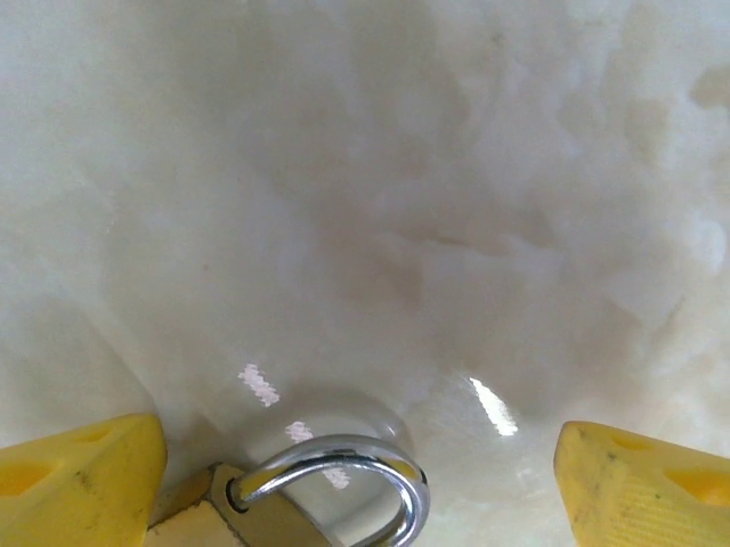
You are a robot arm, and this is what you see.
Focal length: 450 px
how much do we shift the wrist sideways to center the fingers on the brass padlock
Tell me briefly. That's 2.8 centimetres left.
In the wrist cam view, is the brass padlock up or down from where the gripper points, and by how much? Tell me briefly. Offset is 1.1 centimetres down.
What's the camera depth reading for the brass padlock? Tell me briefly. Approximately 9.1 centimetres.
